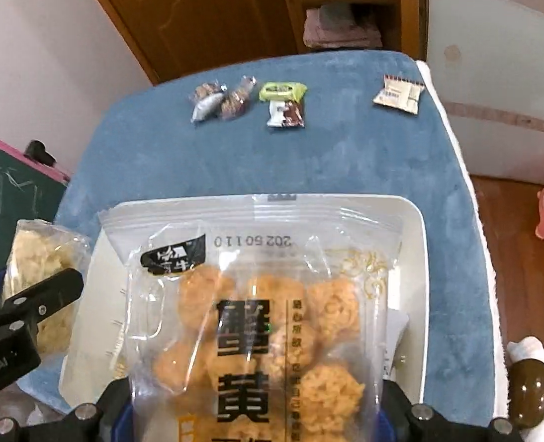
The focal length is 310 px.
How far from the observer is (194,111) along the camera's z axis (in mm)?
466

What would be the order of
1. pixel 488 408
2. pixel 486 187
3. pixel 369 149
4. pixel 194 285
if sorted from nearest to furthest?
pixel 194 285 → pixel 488 408 → pixel 369 149 → pixel 486 187

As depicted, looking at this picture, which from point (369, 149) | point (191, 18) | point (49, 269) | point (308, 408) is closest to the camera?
point (308, 408)

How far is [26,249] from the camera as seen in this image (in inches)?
5.40

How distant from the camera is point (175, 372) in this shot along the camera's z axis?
0.277 ft

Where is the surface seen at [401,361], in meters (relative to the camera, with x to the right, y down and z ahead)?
(0.109, 0.111, 0.216)

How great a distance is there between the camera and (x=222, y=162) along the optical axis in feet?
1.381

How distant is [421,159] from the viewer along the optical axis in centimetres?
35.2

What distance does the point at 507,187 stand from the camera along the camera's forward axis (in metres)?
1.022

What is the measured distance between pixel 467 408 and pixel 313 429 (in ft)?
0.787

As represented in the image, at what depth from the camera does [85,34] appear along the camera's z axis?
1.028 metres

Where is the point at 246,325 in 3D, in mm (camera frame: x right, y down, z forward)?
(-8, 32, 89)

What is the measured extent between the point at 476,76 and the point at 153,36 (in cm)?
146.8

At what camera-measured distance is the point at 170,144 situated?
47.6 cm

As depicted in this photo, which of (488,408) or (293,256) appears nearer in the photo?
(293,256)

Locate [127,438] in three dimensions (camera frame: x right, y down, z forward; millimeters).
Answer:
(-42, 62, 64)

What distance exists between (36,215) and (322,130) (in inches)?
28.78

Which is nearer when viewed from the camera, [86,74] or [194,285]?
[194,285]

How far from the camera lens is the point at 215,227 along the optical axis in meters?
0.105

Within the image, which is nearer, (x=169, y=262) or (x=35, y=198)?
(x=169, y=262)

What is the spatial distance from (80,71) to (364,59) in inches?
47.74

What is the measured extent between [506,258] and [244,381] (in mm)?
1201

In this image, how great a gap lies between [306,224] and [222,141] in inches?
14.64
